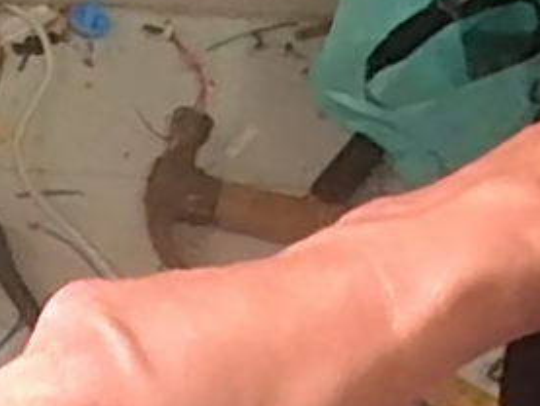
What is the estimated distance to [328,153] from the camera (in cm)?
85.4

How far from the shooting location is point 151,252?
826 mm

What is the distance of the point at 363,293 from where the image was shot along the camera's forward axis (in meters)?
0.297

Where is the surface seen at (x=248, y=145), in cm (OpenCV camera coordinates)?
(-1.6, -4.2, 85.4)

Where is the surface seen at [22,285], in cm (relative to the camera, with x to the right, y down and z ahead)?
(-17.2, 5.8, 79.0)

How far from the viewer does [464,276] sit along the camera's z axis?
11.52 inches

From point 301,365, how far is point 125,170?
579 millimetres

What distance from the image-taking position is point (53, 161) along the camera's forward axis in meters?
0.842

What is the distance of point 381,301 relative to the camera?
0.296 meters

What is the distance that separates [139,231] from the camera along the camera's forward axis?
0.832m

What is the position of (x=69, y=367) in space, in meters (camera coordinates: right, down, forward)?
(-0.048, 0.040, 0.277)

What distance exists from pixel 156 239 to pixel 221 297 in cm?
52.8

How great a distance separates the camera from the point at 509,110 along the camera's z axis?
2.252ft

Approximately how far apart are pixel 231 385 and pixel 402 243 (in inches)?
2.34

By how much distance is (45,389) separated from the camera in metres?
0.275
